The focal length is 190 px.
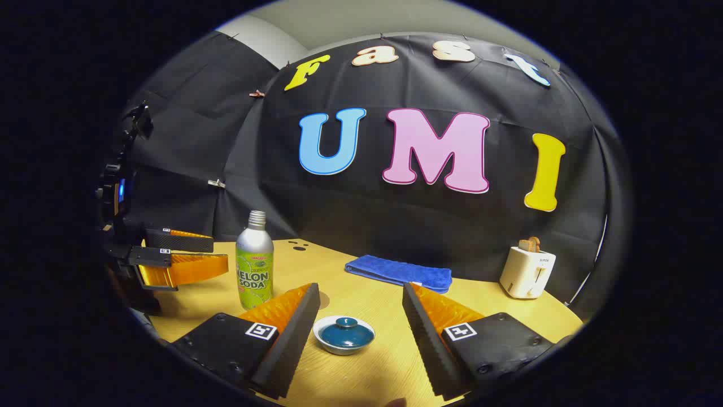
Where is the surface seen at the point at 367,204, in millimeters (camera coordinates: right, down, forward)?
(17, -13, 712)

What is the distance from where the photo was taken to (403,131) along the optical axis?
0.61 meters

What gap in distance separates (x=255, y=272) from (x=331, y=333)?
0.15 m

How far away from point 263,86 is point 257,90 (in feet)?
0.32

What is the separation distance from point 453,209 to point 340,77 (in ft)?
3.08

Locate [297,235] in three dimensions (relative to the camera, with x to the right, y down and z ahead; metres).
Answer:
(-0.345, 0.165, 0.908)

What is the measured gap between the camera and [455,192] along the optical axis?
0.55 metres

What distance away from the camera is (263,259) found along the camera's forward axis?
0.23 metres

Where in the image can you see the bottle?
[255,261]

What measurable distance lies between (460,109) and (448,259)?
63.0 cm

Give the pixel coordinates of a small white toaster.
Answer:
[527, 272]

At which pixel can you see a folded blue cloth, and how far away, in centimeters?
(399, 272), 55.9 centimeters

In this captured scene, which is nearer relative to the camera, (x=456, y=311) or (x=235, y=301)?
(x=456, y=311)

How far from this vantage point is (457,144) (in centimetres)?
52.2

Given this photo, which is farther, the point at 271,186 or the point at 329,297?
the point at 271,186

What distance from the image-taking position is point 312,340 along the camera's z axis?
201 millimetres

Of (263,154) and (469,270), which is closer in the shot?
(469,270)

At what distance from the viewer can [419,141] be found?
588 mm

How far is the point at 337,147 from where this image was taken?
745mm

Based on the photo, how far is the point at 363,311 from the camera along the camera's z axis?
1.081 ft
